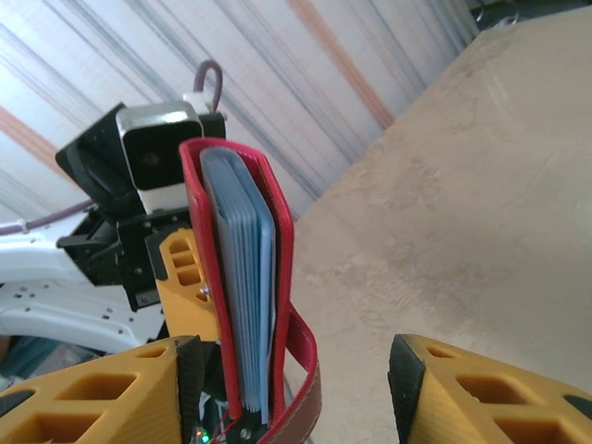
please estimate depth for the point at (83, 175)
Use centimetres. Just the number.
25.9

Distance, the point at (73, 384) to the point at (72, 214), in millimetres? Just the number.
346

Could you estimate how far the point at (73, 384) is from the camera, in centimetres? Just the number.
6.7

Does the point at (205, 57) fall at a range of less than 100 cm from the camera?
yes

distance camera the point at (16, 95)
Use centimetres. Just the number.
60.9

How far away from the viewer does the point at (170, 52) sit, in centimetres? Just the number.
65.0

